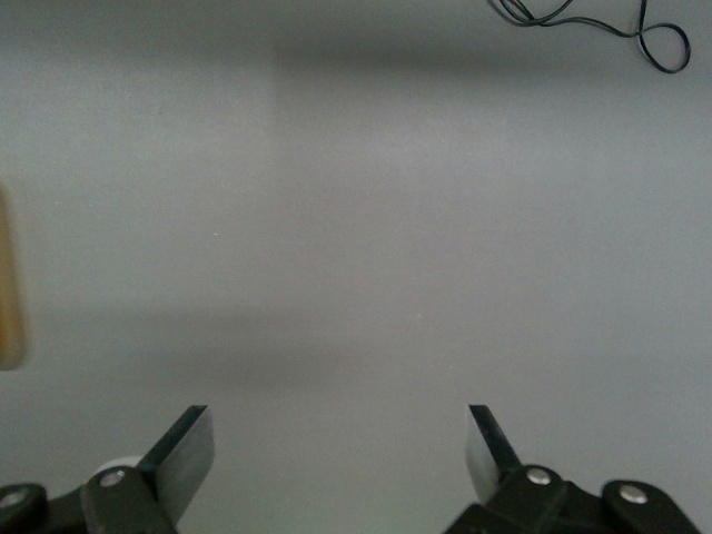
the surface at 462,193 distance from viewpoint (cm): 56.4
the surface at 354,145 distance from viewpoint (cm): 55.1
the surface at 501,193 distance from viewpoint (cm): 56.6
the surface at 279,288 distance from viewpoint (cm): 58.1
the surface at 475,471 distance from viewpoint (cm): 13.6
